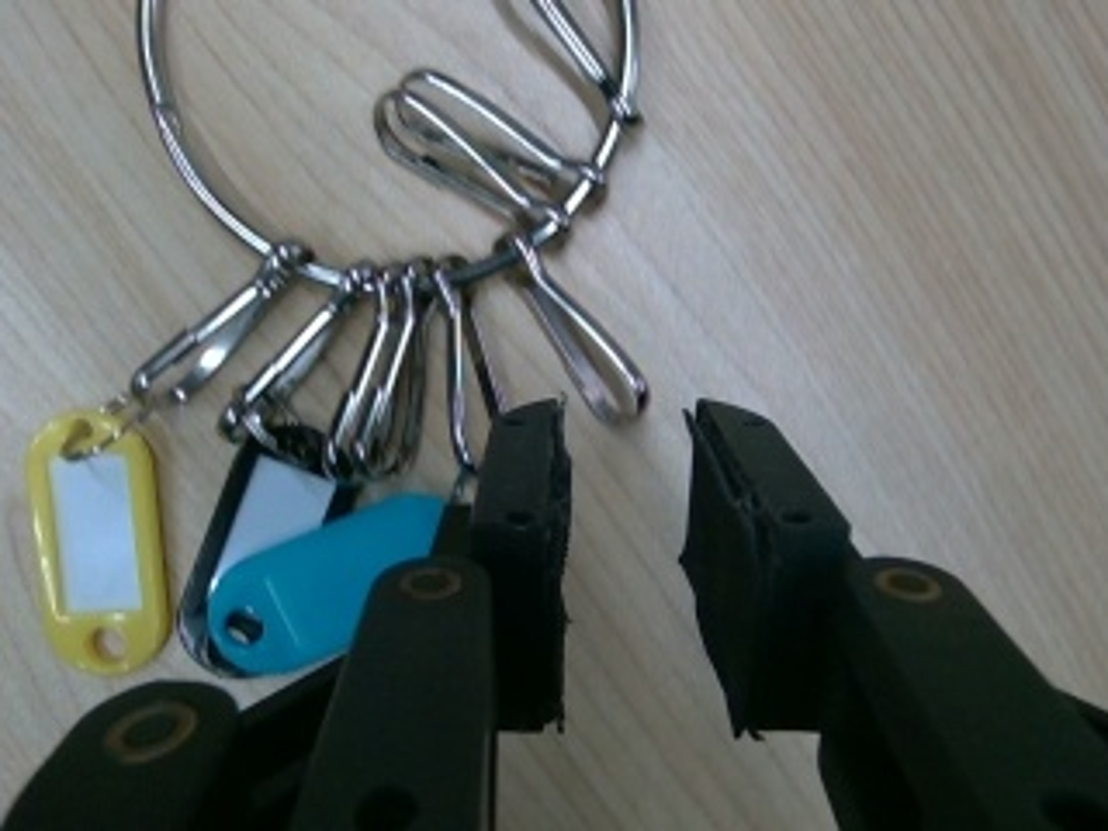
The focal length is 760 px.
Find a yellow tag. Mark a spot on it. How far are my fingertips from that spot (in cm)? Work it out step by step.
Where the fingertips would meet: pixel (622, 459), depth ≈ 11.2 cm
Yellow tag: pixel (91, 489), depth ≈ 13.0 cm
Ahead = object depth - fingertip depth = 13.0 - 11.2 = 1.8 cm
Right of the fingertips ≈ -9.1 cm
Down from the fingertips ≈ 0.6 cm
Straight-line distance = √(ahead² + right² + down²) = √(1.8² + (-9.1)² + 0.6²) = 9.3 cm
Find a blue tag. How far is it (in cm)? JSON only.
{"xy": [285, 600], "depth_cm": 12.9}
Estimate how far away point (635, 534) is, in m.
0.137
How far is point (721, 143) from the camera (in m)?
0.134
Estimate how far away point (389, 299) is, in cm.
13.1
